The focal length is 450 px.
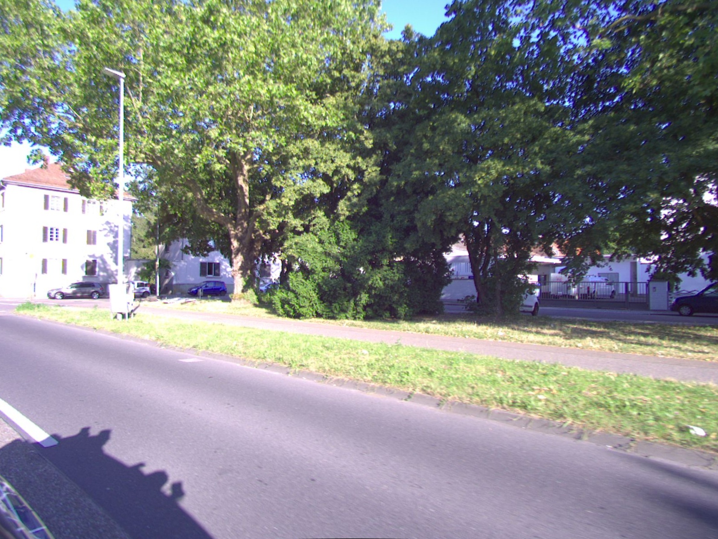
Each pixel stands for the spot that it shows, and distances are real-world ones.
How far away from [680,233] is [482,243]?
652cm

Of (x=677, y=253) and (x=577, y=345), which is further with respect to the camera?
(x=677, y=253)

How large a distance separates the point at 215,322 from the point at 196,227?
10798mm

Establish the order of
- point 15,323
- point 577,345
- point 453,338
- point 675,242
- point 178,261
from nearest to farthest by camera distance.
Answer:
1. point 577,345
2. point 453,338
3. point 675,242
4. point 15,323
5. point 178,261

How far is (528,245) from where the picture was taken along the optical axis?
16.8 meters

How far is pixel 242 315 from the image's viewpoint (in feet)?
64.7

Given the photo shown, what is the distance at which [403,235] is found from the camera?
53.4 feet

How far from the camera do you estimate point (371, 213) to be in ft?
61.1

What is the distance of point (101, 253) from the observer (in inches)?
1733

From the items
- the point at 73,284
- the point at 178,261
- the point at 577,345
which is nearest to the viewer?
the point at 577,345

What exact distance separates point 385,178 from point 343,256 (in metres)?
3.08

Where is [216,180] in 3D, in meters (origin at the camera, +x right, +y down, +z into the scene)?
(-8.56, -5.22, 26.95)

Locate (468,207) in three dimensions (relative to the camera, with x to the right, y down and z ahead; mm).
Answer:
(3241, -1788, 13286)

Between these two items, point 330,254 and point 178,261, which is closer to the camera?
point 330,254

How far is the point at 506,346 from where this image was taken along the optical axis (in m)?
10.6

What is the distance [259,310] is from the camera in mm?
22177

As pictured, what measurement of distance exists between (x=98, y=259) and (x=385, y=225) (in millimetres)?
38579

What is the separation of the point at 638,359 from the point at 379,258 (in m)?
10.2

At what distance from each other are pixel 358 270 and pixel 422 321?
334 cm

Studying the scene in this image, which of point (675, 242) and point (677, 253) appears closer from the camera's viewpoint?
point (675, 242)

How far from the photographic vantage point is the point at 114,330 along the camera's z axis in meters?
12.8

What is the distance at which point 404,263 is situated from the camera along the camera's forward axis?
16.9 m

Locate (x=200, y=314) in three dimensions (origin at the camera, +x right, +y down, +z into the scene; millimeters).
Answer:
(-7661, 2084, 21570)
